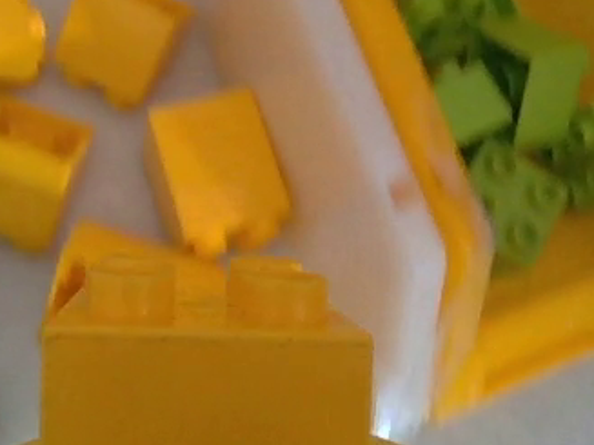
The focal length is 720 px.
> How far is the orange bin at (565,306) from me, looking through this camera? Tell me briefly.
204 mm or so.
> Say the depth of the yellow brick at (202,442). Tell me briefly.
Maybe 65 mm.
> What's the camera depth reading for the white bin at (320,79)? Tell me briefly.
Approximately 170 mm.
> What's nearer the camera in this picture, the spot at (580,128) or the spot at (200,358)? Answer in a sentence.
The spot at (200,358) is in front.
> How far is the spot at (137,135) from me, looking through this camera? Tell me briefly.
Looks like 228 mm.
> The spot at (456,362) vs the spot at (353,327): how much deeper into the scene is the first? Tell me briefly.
Approximately 114 mm.
